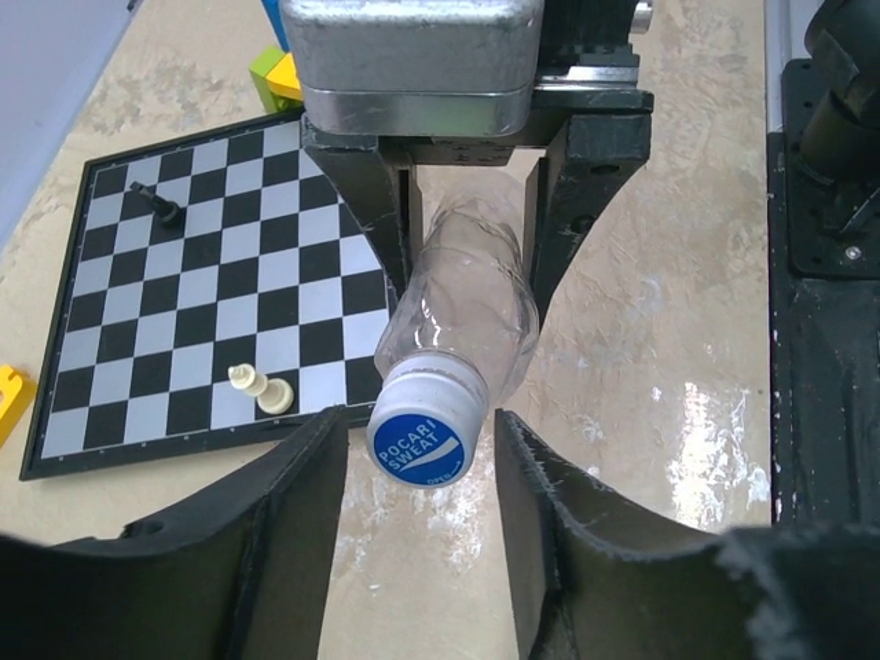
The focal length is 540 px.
If you packed items into a bag while scanning the picture left to right, would the yellow triangle block at (17, 388) go in after the white cap at (432, 404)? -> no
If the image were flipped horizontally, which would be further left, the white cap at (432, 404) or the yellow triangle block at (17, 388)? -> the white cap
